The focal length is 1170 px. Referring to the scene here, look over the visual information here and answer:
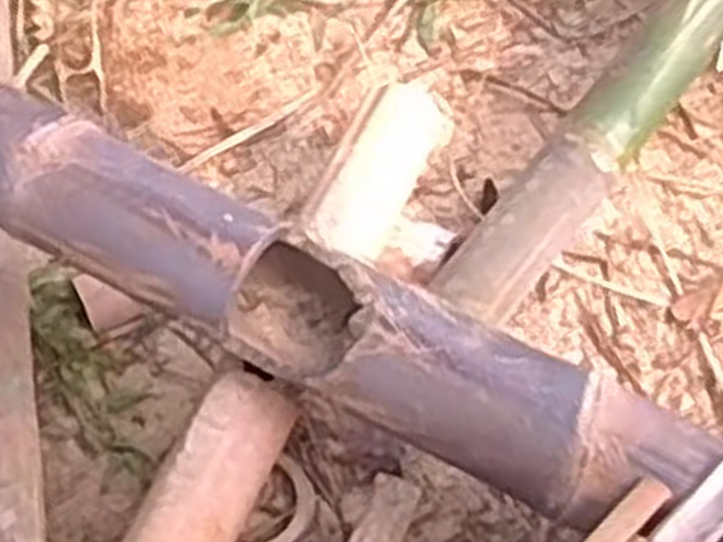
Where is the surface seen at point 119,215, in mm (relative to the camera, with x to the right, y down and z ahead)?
(-168, -39, 809)

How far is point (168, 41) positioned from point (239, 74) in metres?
0.10

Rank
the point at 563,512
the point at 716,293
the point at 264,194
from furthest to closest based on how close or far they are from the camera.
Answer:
the point at 264,194
the point at 716,293
the point at 563,512

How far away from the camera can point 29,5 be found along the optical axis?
1235 mm

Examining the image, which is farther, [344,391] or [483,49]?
[483,49]

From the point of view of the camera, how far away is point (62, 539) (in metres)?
0.88

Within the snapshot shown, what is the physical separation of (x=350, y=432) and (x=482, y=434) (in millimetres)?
163

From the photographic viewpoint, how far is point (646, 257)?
1.00m

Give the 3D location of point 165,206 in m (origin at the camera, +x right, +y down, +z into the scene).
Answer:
(-0.136, -0.045, 0.808)

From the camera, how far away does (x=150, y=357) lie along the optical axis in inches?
38.22

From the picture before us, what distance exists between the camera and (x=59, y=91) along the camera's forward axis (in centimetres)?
116.3

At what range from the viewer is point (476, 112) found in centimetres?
111.0

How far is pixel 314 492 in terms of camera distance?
0.88m

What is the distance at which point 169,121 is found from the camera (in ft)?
3.73

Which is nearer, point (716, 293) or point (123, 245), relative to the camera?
point (123, 245)

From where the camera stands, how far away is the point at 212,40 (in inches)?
47.22

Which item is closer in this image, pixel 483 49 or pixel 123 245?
pixel 123 245

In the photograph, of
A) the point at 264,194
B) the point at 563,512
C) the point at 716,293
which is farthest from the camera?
the point at 264,194

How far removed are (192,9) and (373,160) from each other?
379 millimetres

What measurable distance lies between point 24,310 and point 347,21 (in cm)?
45.8

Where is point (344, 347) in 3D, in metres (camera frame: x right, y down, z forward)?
(-0.011, 0.052, 0.789)

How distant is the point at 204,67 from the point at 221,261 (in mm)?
441

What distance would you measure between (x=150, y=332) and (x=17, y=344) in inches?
4.27
